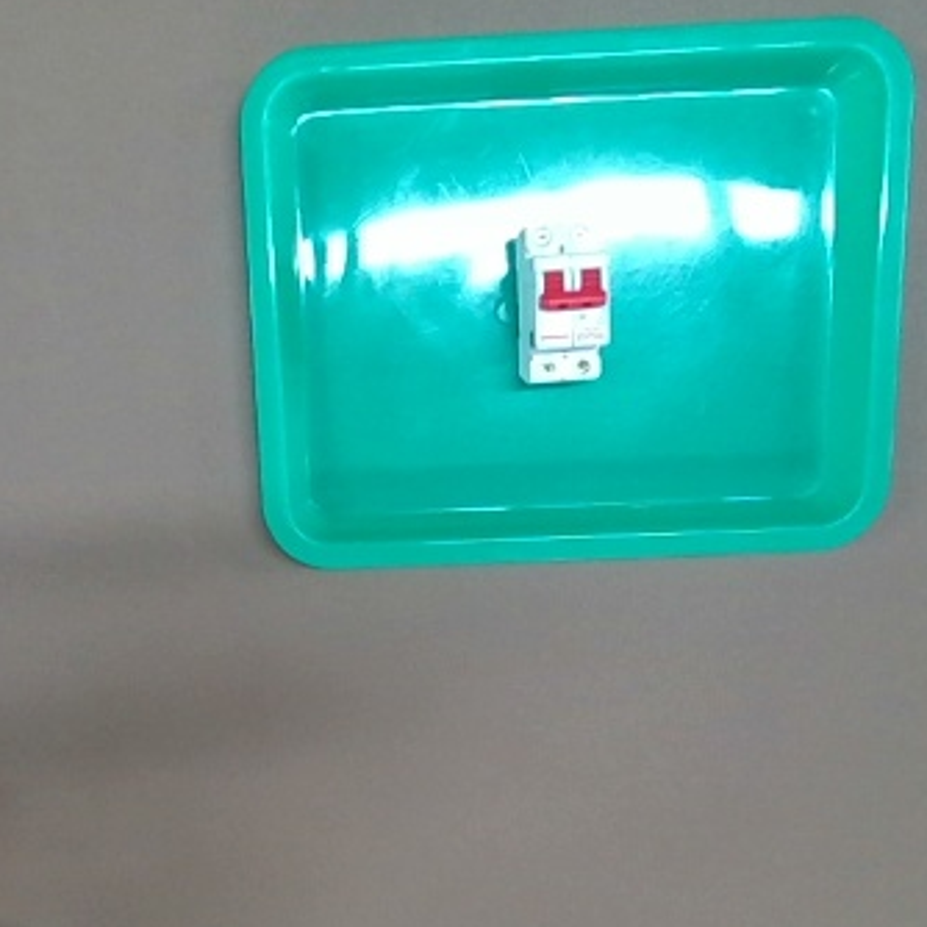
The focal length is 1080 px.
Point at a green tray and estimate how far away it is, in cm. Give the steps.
Location: (731, 156)
Edges: (253, 310), (901, 281)
Size in pixels = √((901 − 253)² + (310 − 281)²) = 649 px
Actual size ≈ 33.3 cm
Depth = focal length × actual size ÷ size in pixels = 1080 × 33.3 ÷ 649 = 55.4 cm
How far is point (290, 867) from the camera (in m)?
0.65
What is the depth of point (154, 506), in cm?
60.9
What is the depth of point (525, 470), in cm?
59.6
